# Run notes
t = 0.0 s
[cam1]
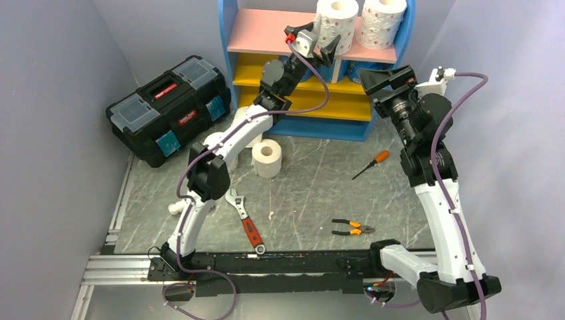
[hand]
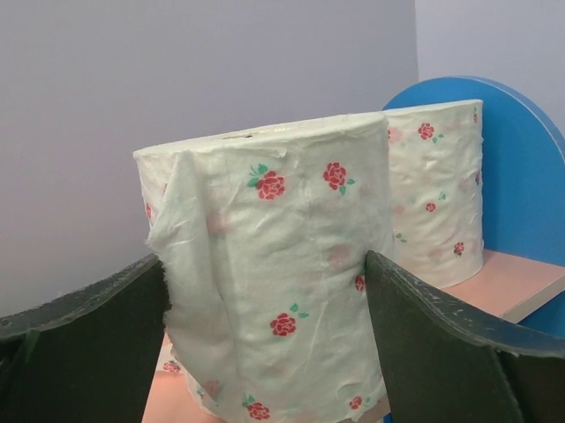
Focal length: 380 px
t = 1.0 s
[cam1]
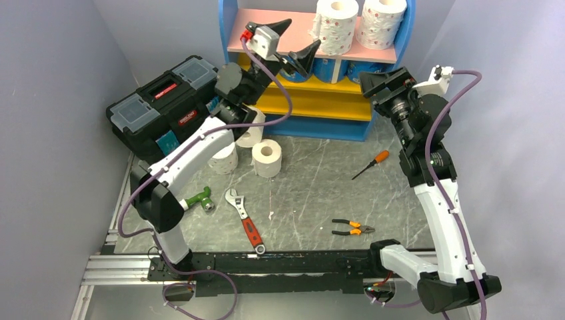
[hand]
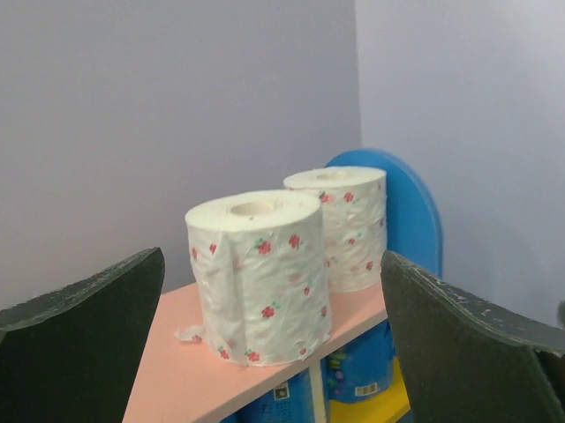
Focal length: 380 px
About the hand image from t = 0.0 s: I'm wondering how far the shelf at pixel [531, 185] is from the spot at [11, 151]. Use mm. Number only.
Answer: 390
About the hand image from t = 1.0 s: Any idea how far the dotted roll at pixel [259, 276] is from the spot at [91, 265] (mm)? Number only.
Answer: 277
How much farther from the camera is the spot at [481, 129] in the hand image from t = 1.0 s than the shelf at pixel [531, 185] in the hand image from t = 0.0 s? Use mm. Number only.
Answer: 322
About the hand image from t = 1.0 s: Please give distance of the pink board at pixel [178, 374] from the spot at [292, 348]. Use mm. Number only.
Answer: 92
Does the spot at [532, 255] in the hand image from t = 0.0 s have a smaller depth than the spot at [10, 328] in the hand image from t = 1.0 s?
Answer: nope
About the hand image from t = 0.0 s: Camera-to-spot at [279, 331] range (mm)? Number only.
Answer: 139
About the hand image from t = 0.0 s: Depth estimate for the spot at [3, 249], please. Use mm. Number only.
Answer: 308
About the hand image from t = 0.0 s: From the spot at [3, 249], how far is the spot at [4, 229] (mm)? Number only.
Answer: 16
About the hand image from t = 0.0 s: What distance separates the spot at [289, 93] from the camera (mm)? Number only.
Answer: 440
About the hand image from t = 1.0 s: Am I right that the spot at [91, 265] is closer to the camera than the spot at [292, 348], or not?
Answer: nope
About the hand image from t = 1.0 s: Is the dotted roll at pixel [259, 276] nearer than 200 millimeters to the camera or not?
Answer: nope
